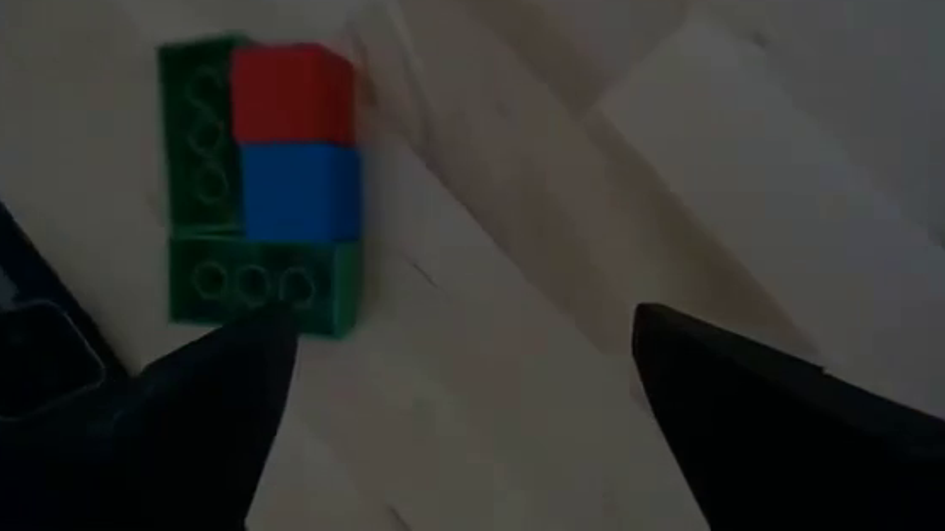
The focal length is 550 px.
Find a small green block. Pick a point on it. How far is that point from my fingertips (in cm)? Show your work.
Where the fingertips would meet: pixel (471, 322), depth ≈ 10.9 cm
Small green block: pixel (199, 146), depth ≈ 18.0 cm
Forward = object depth - fingertip depth = 18.0 - 10.9 = 7.1 cm
Right of the fingertips ≈ -8.2 cm
Down from the fingertips ≈ -4.5 cm
Total distance = √(forward² + right² + down²) = √(7.1² + (-8.2)² + (-4.5)²) = 11.7 cm
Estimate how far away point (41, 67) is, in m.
0.223
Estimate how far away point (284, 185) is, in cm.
16.6
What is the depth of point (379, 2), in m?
0.185
